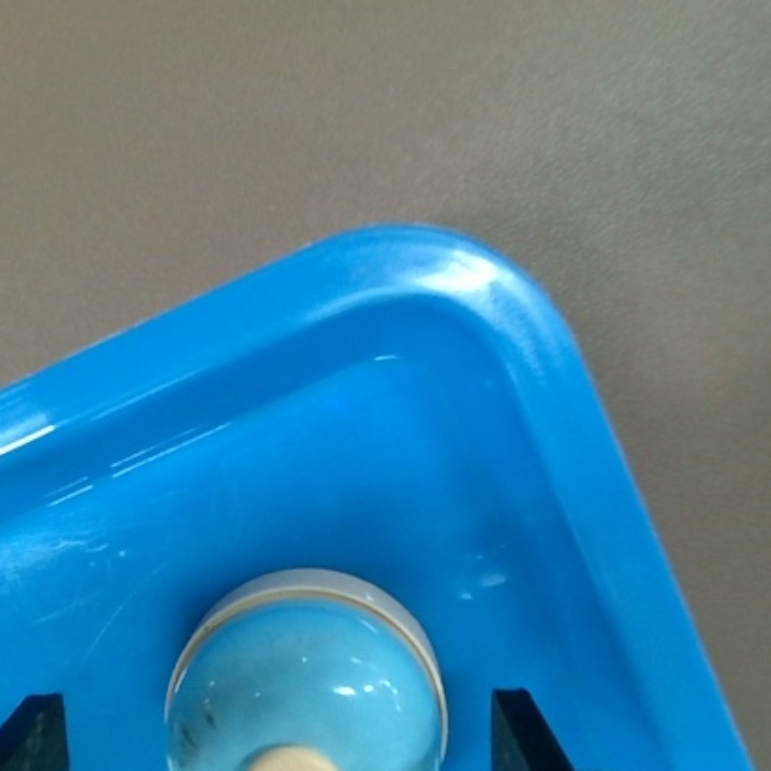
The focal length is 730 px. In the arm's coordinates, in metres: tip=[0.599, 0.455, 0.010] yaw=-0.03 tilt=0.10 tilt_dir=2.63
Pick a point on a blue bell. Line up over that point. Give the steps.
Blue bell: pixel (307, 710)
Going straight down, the gripper lands at: (278, 704)
Gap right in the picture: about 0.009 m
Gap up in the picture: about 0.010 m
Picture right, in the arm's axes = (cos(yaw), sin(yaw)) = (cos(-0.03), sin(-0.03)) = (1.000, -0.030)
Picture up, in the arm's axes = (-sin(yaw), cos(yaw)) = (0.030, 1.000)
Move = gap right * picture right + gap up * picture up = 0.009 * (1.000, -0.030) + 0.010 * (0.030, 1.000) = (0.009, 0.010) m
Goal = tip + move = (0.599, 0.455) + (0.009, 0.010) = (0.608, 0.465) m
Length of the move = sqrt(0.009^2 + 0.010^2) = 0.013 m
Already lined up (within 0.02 m)? 0.013 < 0.02, so yes
